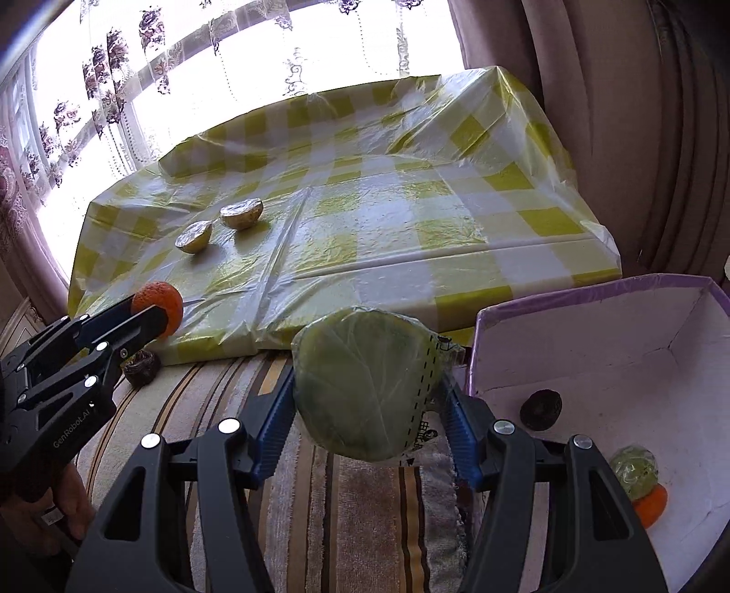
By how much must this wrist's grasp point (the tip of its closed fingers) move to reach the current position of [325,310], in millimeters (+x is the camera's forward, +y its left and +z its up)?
(76, 31, 31)

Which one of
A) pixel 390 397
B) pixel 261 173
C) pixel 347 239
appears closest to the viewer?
pixel 390 397

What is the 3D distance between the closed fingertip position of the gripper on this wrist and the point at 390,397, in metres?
0.032

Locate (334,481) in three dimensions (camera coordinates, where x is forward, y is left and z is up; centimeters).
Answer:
(11.7, 1.6, -8.8)

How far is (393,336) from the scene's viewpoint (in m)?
0.103

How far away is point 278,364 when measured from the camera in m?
0.194

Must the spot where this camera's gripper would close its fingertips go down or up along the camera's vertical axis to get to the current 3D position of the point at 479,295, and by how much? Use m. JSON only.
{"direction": "up", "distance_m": 0.041}

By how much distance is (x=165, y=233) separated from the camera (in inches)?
18.56

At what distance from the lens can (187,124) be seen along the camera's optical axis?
0.576 m

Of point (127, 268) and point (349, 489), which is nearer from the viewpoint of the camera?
point (349, 489)

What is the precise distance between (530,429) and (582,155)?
1.391 feet

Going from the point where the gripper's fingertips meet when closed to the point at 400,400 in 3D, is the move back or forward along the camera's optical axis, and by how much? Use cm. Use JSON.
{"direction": "back", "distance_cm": 3.2}

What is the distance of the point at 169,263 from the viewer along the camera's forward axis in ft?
1.165

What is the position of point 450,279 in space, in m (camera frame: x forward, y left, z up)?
(0.202, -0.062, 0.017)

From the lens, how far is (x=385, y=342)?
0.103 meters

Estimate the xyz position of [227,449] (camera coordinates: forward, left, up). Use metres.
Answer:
(0.065, 0.040, -0.042)

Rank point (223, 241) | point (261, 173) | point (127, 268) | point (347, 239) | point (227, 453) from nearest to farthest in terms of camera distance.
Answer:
point (227, 453) → point (347, 239) → point (223, 241) → point (127, 268) → point (261, 173)

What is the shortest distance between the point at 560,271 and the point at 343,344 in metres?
0.183

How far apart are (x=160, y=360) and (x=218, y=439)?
217mm

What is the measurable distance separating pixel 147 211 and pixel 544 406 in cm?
75.2

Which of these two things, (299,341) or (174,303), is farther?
(174,303)

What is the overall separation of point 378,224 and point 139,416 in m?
0.291

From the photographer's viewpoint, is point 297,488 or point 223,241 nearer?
point 297,488

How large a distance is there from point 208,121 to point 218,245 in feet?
1.720

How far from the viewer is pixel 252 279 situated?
25.7cm

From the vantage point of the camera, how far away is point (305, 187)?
42.9 cm

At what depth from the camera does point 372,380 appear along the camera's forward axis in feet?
0.328
